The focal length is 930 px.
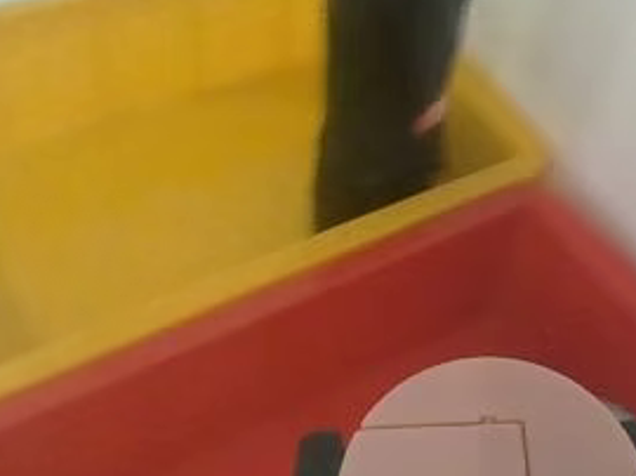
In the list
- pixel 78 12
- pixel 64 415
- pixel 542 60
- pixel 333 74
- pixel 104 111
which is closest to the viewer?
pixel 64 415

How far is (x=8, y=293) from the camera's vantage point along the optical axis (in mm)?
386

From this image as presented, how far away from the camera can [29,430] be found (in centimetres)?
27.9

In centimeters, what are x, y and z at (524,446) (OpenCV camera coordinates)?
(3.4, 3.5, 14.9)

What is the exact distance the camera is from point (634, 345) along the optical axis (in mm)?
310

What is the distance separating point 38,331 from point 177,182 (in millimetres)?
94

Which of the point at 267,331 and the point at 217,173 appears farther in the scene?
the point at 217,173

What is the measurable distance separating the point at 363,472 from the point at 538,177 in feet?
0.72

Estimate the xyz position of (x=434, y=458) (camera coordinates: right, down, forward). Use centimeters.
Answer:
(1.9, 3.7, 15.1)

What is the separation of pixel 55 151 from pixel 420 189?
178mm

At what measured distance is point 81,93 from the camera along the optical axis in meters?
0.43

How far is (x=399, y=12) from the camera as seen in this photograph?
28.8 cm

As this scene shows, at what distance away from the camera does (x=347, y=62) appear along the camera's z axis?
1.012 ft

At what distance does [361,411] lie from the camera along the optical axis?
351 millimetres

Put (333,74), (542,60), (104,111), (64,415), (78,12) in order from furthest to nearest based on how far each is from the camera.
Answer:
(104,111), (78,12), (542,60), (333,74), (64,415)

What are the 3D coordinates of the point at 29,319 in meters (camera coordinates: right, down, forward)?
(-0.111, 0.032, 0.379)

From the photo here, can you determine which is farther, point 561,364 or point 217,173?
point 217,173

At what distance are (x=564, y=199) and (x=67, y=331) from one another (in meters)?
0.20

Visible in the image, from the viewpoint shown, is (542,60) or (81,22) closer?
(542,60)

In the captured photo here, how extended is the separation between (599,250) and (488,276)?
0.163 ft

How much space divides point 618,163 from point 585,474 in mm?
204

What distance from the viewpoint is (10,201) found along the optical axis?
416mm

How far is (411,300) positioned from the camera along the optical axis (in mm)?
342
